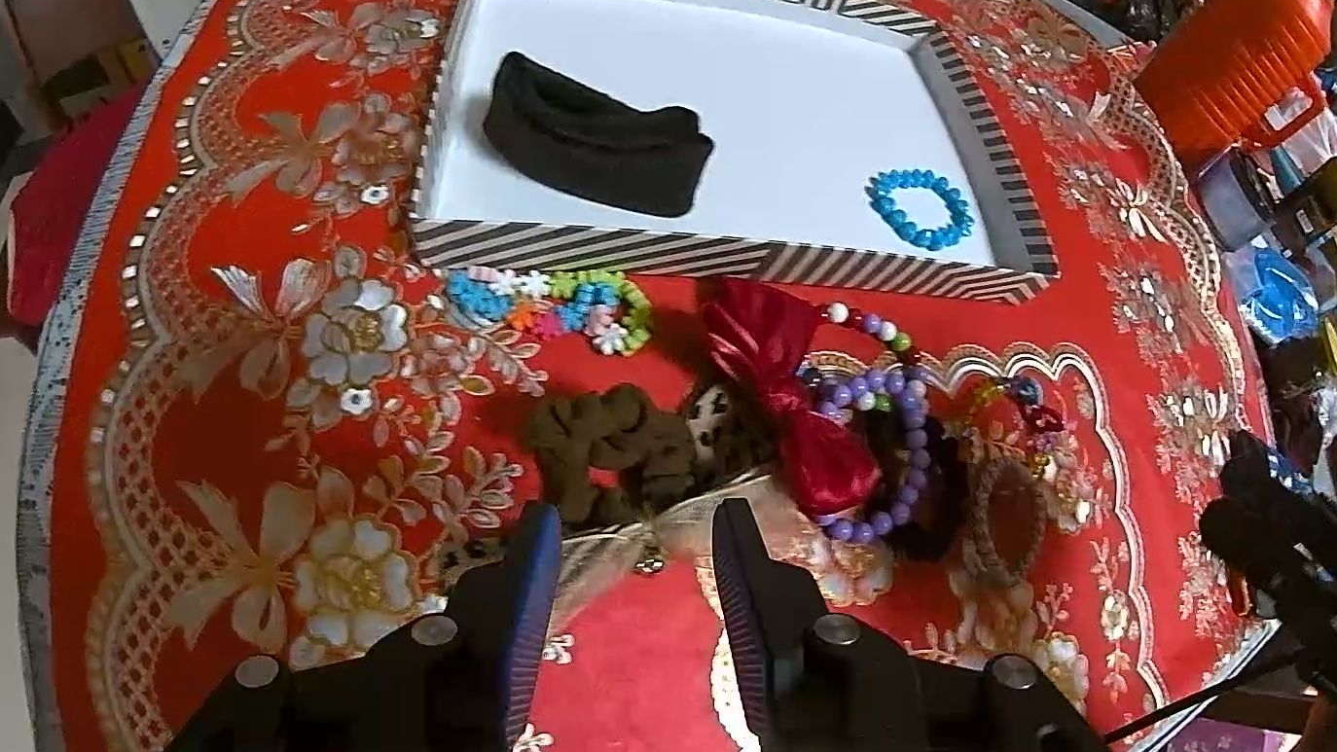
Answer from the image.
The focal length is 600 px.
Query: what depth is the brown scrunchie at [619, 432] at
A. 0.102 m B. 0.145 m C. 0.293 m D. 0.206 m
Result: D
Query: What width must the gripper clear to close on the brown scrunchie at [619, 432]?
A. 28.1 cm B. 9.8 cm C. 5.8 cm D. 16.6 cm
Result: C
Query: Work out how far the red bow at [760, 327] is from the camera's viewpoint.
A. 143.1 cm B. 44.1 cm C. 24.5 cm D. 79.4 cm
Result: C
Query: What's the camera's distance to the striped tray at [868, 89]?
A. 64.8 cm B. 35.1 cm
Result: B
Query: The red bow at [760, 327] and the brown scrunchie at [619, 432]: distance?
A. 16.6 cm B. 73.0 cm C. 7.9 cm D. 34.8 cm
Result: C
